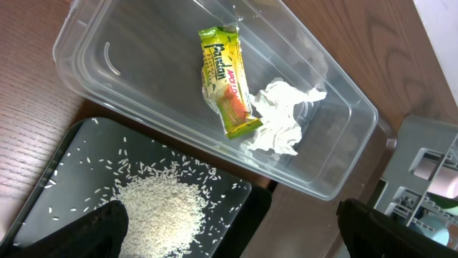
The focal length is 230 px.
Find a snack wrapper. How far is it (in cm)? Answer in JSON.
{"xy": [225, 89], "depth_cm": 26.8}
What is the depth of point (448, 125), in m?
0.492
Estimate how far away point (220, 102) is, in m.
0.275
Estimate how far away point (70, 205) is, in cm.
24.2
